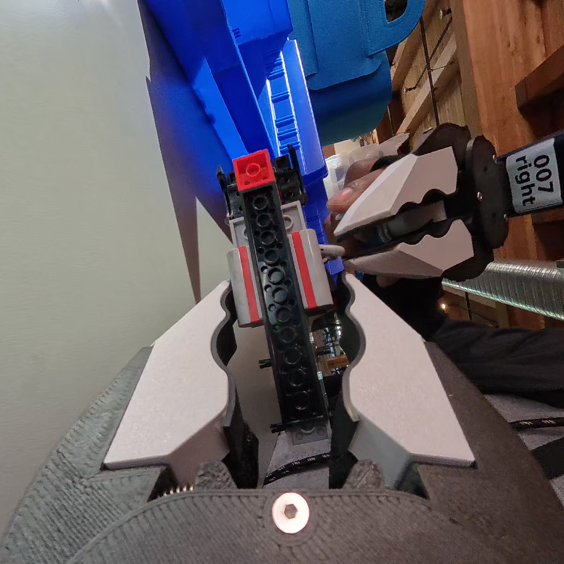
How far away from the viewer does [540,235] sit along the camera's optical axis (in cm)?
339.4

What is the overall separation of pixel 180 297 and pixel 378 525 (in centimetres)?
14.5

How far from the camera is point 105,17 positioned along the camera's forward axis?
173 millimetres

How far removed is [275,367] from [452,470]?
0.210 feet

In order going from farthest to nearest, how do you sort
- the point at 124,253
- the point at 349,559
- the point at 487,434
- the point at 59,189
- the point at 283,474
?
1. the point at 283,474
2. the point at 124,253
3. the point at 59,189
4. the point at 487,434
5. the point at 349,559

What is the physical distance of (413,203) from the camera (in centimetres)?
15.3

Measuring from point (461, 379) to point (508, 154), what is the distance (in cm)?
20.6

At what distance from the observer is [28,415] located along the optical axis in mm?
77

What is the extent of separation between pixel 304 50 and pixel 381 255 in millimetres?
581

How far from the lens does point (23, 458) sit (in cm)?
7.3

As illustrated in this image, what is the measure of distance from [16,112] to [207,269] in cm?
12.3

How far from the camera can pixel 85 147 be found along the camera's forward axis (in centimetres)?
12.9

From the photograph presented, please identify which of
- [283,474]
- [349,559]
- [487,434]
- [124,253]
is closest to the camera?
[349,559]

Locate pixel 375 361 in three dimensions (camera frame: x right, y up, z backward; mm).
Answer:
(27, -23, -83)

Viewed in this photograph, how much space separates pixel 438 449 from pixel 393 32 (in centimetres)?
67.9

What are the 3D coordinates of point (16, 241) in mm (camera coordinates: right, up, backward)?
(-75, 10, -89)

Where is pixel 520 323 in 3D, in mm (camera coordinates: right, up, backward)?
(2874, -525, -3508)

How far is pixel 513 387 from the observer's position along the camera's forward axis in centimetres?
25.9

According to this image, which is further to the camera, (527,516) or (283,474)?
(283,474)

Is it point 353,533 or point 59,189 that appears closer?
point 353,533

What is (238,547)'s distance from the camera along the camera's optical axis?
43 mm

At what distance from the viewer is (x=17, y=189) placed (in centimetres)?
9.4

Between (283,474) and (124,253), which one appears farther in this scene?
(283,474)
